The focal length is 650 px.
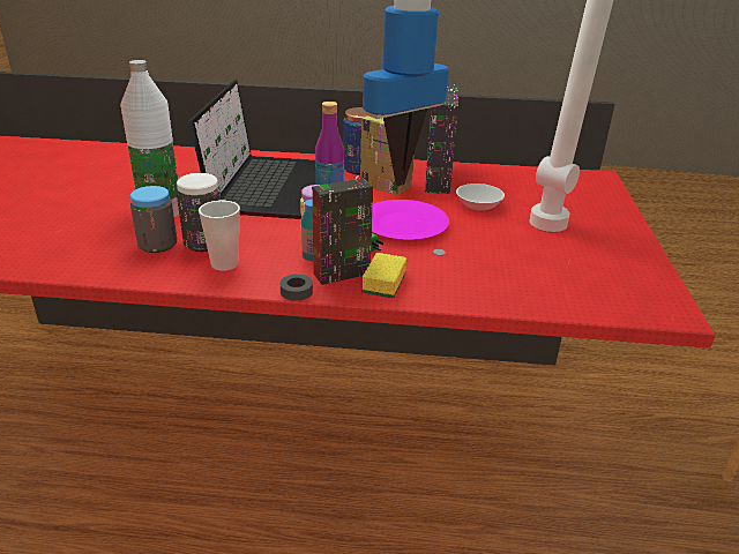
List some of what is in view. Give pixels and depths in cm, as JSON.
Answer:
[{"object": "plate", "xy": [408, 219], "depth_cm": 136.7}, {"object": "jar", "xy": [191, 203], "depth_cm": 117.6}, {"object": "bottle", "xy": [329, 148], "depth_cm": 131.3}]

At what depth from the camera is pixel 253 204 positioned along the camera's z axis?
138.9 centimetres

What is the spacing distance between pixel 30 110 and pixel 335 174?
1.110 metres

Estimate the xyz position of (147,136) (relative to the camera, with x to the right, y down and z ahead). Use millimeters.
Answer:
(-430, -272, 1251)

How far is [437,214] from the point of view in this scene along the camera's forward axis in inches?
54.13

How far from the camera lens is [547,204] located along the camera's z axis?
1.330 metres

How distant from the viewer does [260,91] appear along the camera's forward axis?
70.87 inches

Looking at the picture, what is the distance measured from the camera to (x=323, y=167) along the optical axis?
1.334 metres

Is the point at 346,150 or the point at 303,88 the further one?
the point at 303,88

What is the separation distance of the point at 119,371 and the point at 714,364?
199.4cm

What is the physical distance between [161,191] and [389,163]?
1.669 feet

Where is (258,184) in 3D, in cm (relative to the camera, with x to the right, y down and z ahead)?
(-25.5, -21.3, 148.4)

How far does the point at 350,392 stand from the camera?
2048 millimetres

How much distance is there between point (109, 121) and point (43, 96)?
0.196 metres

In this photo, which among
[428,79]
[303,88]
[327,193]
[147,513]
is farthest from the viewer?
[303,88]

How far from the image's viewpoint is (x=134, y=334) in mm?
2276

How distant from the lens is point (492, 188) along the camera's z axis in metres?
1.460

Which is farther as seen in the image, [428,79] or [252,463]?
[252,463]
